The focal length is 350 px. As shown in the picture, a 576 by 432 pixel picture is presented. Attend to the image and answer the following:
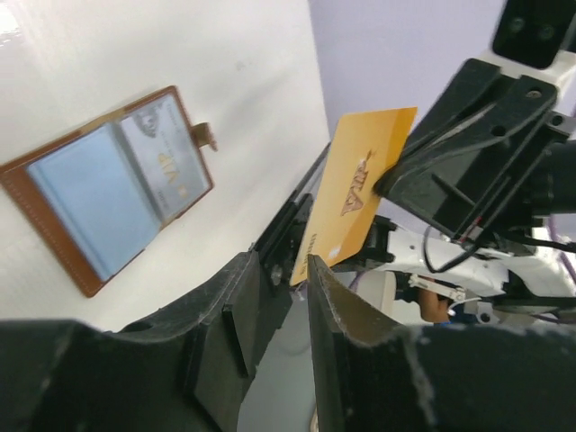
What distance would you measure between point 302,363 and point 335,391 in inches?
23.65

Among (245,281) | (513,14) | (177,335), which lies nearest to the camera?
(177,335)

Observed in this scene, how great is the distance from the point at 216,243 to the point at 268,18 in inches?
12.55

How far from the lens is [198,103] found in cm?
34.8

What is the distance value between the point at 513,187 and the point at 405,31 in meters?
0.520

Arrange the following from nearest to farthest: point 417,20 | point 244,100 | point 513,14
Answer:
1. point 513,14
2. point 244,100
3. point 417,20

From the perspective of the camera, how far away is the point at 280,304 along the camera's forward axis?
0.540 m

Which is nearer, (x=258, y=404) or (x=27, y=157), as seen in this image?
(x=27, y=157)

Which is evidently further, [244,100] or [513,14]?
[244,100]

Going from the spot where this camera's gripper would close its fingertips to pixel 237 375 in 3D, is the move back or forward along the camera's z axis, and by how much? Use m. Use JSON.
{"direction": "back", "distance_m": 0.045}

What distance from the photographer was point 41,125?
0.217 m

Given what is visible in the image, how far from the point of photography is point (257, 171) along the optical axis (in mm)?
471

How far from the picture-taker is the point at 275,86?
0.506 meters

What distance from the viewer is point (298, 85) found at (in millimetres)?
583

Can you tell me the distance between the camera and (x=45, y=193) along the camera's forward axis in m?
0.218

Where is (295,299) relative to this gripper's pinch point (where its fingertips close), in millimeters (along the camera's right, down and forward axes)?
(13, 117, 444)

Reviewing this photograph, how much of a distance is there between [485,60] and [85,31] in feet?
0.871

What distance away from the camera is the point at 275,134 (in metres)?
0.512

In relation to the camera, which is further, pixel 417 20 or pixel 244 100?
pixel 417 20

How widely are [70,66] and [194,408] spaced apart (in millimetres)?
247

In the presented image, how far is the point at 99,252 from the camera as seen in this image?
0.826 ft

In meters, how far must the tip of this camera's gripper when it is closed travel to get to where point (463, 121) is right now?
0.136

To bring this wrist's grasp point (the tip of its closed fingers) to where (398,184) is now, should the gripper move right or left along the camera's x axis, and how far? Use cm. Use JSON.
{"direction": "right", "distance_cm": 5.6}

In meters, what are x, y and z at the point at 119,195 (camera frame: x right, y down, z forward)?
(-0.128, -0.018, 0.265)

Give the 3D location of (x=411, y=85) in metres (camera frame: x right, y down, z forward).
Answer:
(0.229, -0.253, 0.668)

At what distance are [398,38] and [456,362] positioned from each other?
0.710m

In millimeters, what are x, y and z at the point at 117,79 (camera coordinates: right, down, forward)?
(-129, -104, 263)
